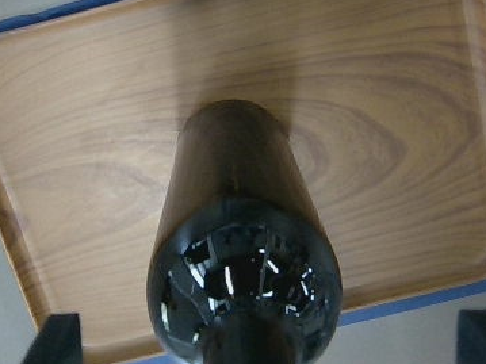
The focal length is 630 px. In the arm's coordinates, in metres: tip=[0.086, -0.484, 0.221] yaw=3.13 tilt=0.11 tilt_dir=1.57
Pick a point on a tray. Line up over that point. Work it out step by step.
Tray: pixel (358, 38)
Spot straight below the gripper: (254, 241)
Offset right in the image ≈ 0.068 m
Offset up in the image ≈ 0.046 m
Image right, in the arm's axes = (cos(yaw), sin(yaw)) = (cos(3.13), sin(3.13)) = (-1.000, 0.012)
Image up, in the arm's axes = (-sin(yaw), cos(yaw)) = (-0.012, -1.000)
Move = offset right · image right + offset up · image up = 0.068 · (-1.000, 0.012) + 0.046 · (-0.012, -1.000) = (-0.069, -0.045) m
Goal = tip + move = (0.086, -0.484) + (-0.069, -0.045) = (0.017, -0.529) m
Distance to move = √((-0.069)² + (-0.045)²) = 0.082 m
Lined up to begin with (within 0.02 m)? 0.082 ≥ 0.02, so no
